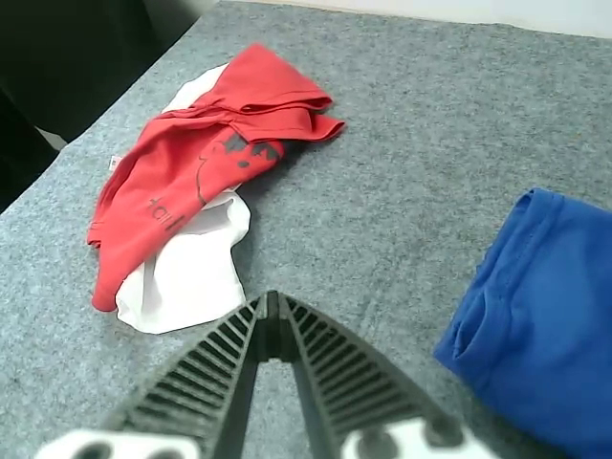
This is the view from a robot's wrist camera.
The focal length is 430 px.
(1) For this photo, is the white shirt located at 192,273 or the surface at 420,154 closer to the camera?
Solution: the white shirt located at 192,273
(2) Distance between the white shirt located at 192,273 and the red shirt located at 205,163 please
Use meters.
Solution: 0.100 m
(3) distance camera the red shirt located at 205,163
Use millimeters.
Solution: 365 mm
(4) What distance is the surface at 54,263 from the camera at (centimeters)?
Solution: 38.3 cm
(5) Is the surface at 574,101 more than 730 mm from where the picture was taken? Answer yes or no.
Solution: no
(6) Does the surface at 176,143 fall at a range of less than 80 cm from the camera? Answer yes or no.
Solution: yes
